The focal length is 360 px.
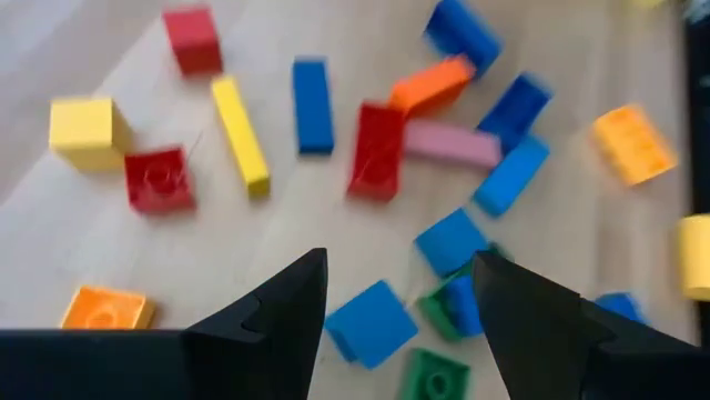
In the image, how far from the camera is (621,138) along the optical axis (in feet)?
0.984

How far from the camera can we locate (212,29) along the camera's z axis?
236 mm

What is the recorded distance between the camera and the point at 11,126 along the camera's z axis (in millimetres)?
216

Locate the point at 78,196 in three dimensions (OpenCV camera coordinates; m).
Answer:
(-0.166, -0.004, 0.211)

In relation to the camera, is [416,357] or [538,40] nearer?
[416,357]

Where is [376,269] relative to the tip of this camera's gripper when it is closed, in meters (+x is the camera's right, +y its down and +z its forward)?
(0.002, 0.024, 0.126)

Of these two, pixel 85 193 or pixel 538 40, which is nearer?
pixel 85 193

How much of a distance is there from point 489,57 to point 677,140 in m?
0.220

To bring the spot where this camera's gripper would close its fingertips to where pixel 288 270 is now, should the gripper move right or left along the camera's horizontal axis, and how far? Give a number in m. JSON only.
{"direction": "left", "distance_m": 0.027}

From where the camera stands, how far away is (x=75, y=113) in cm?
19.7

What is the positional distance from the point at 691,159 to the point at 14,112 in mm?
543

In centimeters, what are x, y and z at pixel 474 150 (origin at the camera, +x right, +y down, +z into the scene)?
(8.7, -4.0, 26.9)

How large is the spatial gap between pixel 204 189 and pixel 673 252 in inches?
14.57

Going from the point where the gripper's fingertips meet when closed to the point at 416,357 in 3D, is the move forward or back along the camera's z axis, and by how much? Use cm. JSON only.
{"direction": "forward", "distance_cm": 9.6}

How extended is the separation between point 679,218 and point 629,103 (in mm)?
117

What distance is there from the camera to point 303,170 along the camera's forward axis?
0.815 ft

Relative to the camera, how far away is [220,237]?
22.1cm

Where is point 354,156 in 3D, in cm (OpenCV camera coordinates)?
(-0.2, -3.1, 23.6)

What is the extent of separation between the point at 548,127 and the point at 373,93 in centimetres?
15.9

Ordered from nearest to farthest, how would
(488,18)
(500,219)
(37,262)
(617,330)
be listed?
(617,330) < (37,262) < (500,219) < (488,18)

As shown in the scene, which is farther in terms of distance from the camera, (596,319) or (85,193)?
(85,193)

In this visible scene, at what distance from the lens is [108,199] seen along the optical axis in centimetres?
21.4

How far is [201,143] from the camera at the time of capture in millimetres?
239

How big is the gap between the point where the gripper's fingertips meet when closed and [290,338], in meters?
0.046

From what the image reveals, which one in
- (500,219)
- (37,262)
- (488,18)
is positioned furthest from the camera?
(488,18)

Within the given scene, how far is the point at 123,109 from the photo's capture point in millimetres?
235

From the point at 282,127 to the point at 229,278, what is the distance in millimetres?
110
